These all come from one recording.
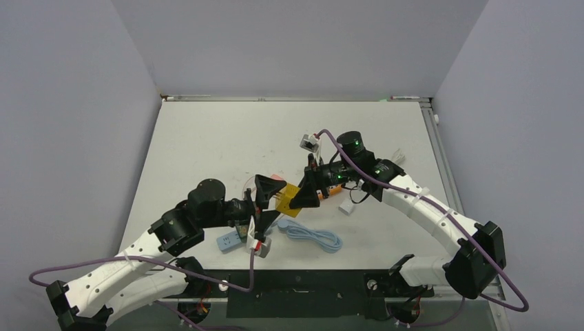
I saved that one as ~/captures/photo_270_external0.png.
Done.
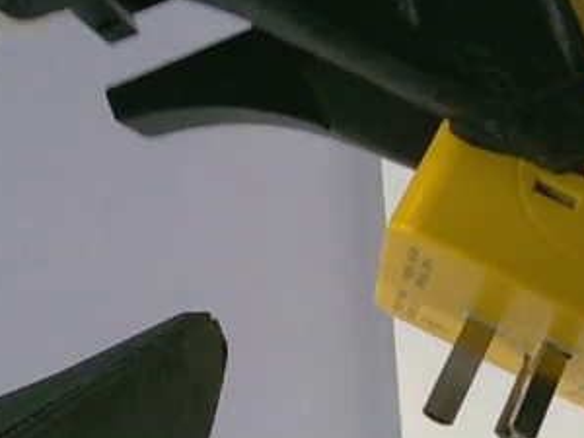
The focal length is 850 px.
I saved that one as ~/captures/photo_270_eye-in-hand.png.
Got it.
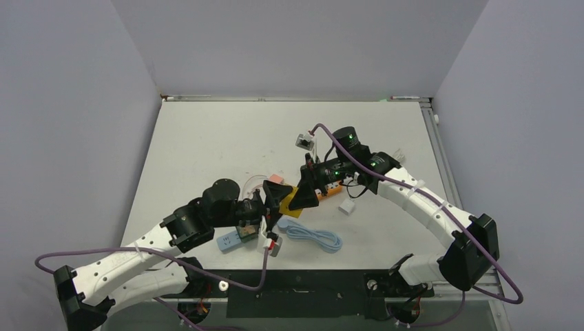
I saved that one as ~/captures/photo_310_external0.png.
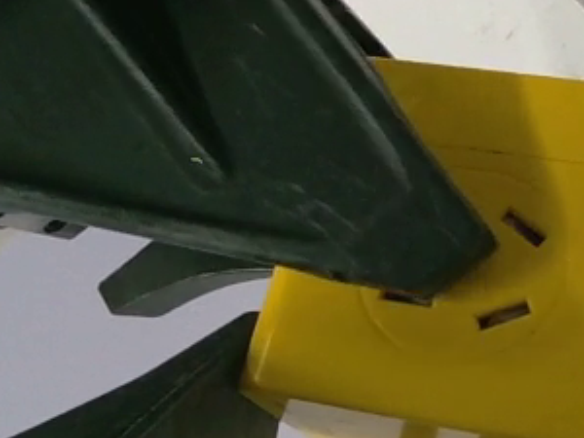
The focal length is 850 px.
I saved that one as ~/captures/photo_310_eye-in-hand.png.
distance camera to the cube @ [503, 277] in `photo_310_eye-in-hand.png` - 11.7 cm
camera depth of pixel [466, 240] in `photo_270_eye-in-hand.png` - 13.4 cm
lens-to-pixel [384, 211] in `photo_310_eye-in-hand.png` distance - 10.9 cm
